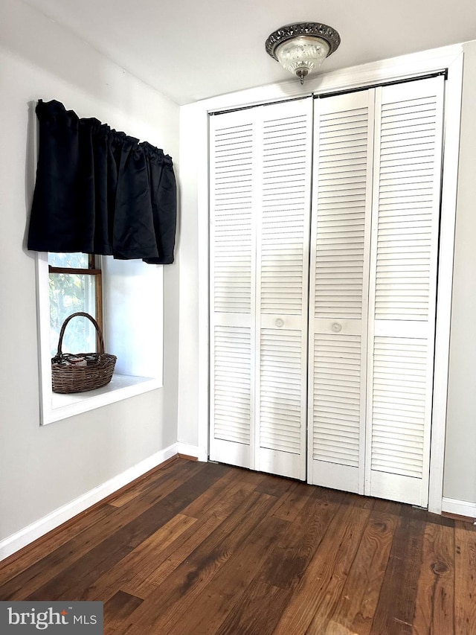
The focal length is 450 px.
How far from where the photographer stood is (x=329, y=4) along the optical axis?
1818 mm

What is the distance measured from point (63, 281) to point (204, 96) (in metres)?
1.42

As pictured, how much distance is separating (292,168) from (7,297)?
1.64 metres

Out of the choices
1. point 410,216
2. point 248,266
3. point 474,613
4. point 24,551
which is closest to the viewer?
point 474,613

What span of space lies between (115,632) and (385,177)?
90.8 inches

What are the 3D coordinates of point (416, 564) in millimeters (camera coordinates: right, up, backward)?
(757, -1049, -1893)

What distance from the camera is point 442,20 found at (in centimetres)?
193

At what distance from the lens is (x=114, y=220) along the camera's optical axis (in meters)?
2.31

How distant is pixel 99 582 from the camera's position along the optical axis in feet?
5.78

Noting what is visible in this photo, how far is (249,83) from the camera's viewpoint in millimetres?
2561

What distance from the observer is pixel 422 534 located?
212 cm

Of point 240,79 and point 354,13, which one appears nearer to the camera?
point 354,13

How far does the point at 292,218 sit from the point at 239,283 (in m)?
0.51

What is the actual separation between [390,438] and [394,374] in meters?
0.35

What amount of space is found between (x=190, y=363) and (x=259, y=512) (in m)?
1.05

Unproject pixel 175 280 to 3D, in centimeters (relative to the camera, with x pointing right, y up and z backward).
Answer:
(-41, 24, -291)

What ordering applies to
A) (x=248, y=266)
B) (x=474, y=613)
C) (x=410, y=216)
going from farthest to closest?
(x=248, y=266) → (x=410, y=216) → (x=474, y=613)

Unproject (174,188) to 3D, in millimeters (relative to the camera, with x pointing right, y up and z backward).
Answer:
(-392, 794, -2748)

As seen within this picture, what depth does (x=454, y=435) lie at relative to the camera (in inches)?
88.7

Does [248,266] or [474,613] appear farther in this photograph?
[248,266]

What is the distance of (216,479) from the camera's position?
2.69 m

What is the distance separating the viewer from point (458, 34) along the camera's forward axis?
204 centimetres

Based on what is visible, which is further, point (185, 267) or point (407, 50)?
point (185, 267)
